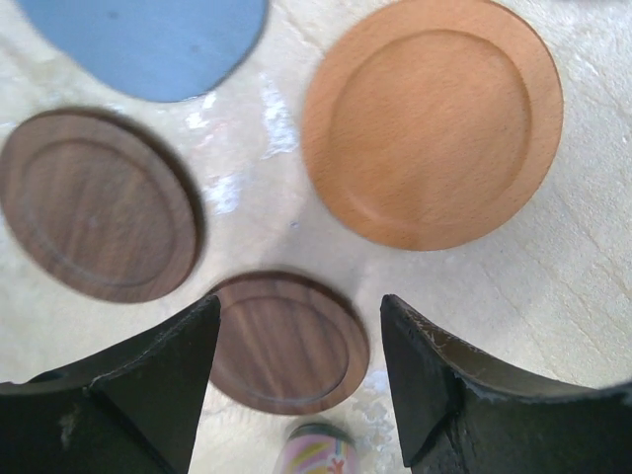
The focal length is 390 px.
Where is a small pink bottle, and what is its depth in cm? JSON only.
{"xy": [321, 449], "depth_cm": 20.3}
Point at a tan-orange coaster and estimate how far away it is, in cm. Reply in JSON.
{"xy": [434, 118], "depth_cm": 13.4}
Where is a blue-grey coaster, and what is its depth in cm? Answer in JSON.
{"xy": [149, 40], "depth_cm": 13.5}
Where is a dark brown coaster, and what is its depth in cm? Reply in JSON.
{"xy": [287, 341], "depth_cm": 18.6}
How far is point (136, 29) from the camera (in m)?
0.13
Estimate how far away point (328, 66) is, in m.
0.13
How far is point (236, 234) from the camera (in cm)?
16.8
